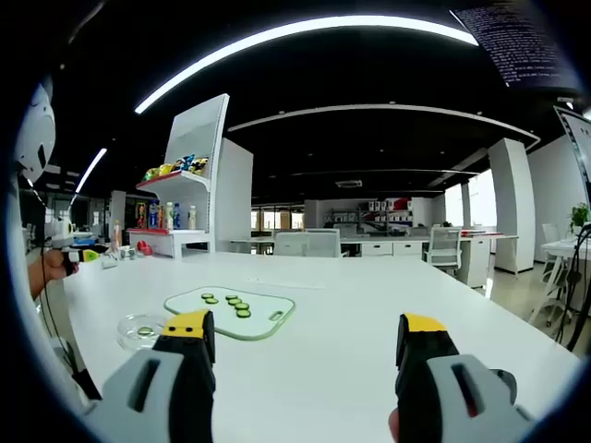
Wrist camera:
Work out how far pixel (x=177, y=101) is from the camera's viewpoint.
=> 211.9 cm
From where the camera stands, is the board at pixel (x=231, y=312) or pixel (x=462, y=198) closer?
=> The board at pixel (x=231, y=312)
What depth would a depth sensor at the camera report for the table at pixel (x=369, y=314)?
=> 35.6 cm
